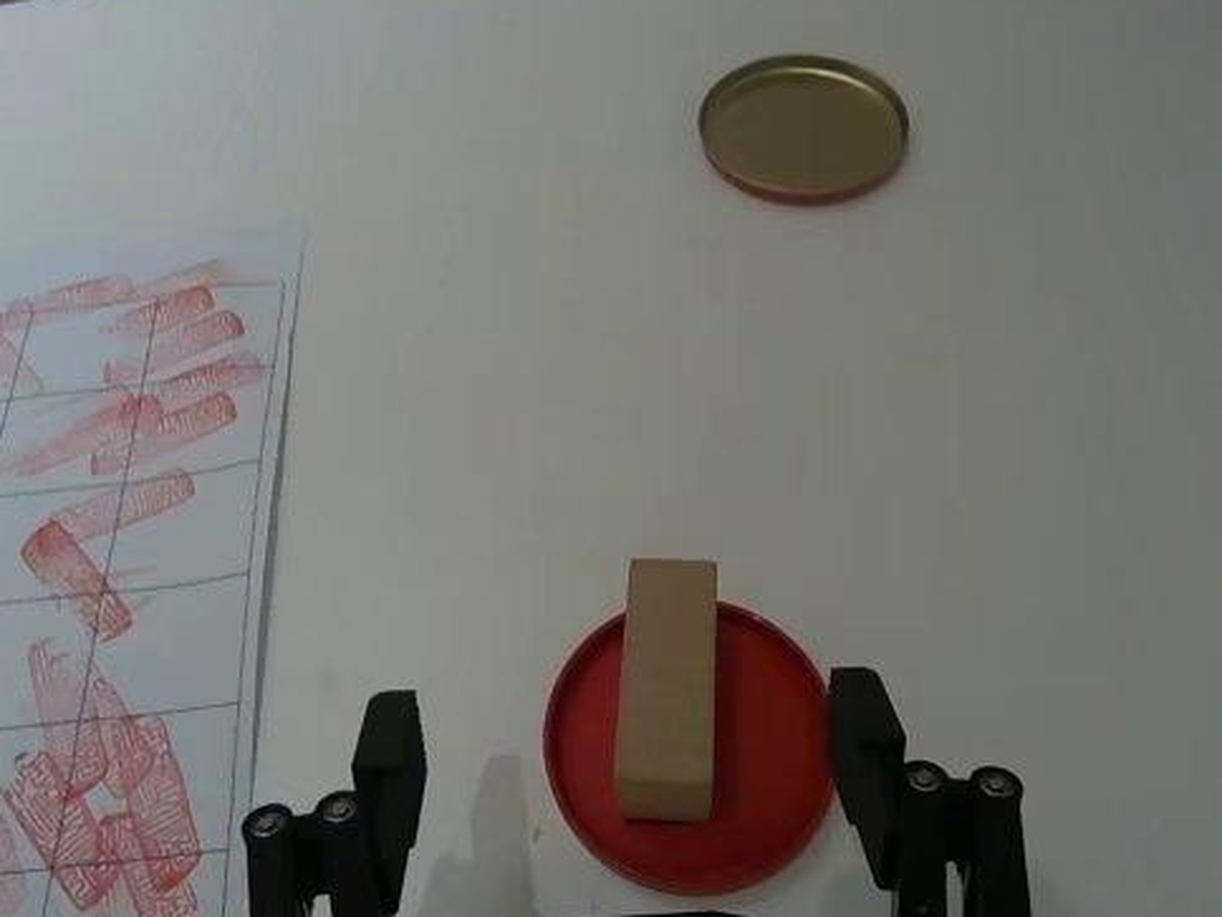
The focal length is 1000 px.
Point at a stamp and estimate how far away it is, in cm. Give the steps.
Pixel: (670, 690)
Edge pixels: (662, 819), (670, 559)
Apparent size = √((670 - 662)² + (819 - 559)²) = 260 px
Real size ≈ 5.2 cm
Depth = focal length × real size / apparent size = 1000 × 5.2 / 260 = 20.0 cm
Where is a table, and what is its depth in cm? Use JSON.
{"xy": [1107, 483], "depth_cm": 24.9}
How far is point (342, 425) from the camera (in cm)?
27.4
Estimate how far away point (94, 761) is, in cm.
22.9
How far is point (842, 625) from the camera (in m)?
0.234
